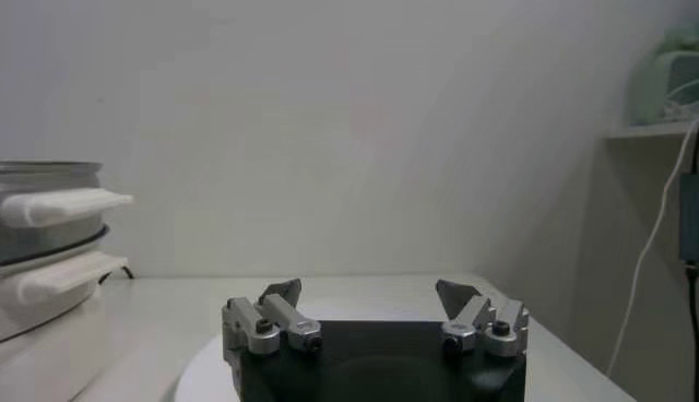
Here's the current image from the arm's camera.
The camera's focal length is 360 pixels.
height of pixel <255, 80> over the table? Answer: It's 14.1 inches up.
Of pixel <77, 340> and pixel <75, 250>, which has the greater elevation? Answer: It's pixel <75, 250>.
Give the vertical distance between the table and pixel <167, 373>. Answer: It's 0.0 inches up.
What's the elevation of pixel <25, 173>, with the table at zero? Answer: Its height is 8.2 inches.
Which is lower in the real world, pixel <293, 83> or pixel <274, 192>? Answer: It's pixel <274, 192>.
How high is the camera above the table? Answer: It's 8.7 inches up.
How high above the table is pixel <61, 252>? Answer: It's 5.6 inches up.
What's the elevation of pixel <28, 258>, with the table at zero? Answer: It's 5.7 inches up.
